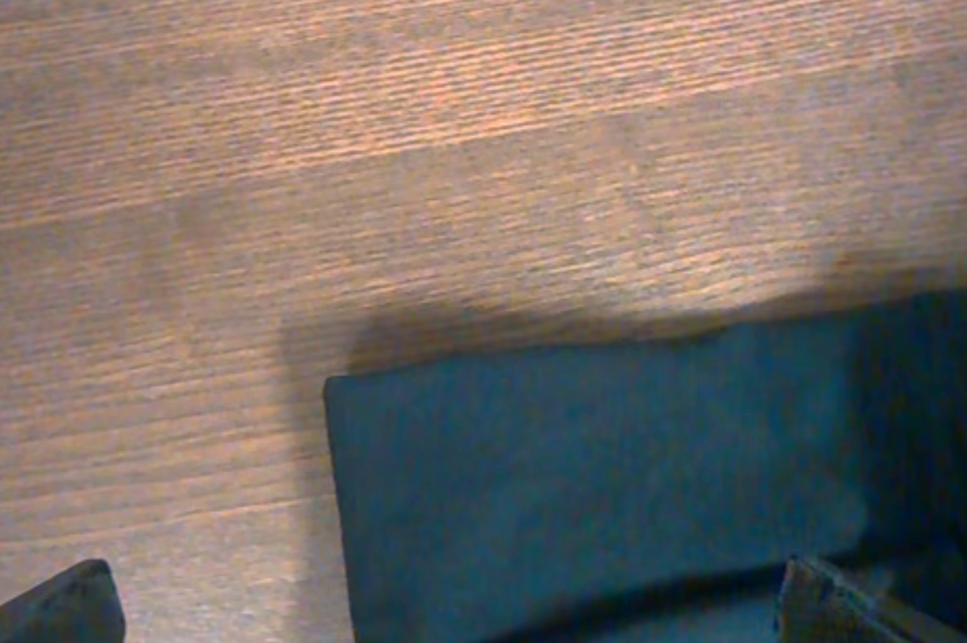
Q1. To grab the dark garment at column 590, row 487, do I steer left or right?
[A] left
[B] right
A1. B

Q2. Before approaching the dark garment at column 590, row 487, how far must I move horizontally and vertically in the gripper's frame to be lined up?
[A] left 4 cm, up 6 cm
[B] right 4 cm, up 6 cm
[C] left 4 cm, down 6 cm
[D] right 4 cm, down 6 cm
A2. D

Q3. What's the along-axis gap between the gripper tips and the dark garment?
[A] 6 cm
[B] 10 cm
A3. B

